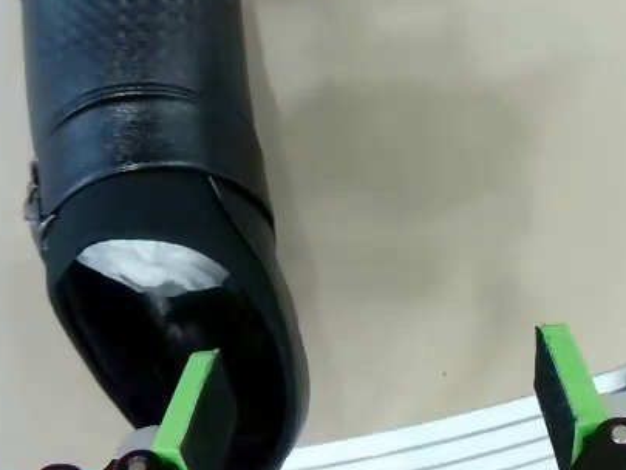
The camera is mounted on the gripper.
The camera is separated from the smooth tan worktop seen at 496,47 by 21.6 cm.
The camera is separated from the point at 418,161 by 23.3 cm.
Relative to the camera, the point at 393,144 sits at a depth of 23.0 cm.
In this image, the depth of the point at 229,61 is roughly 16.9 cm.
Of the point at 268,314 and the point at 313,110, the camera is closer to the point at 268,314.
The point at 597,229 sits 24.8 cm from the camera.
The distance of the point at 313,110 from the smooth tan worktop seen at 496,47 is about 8.2 cm.
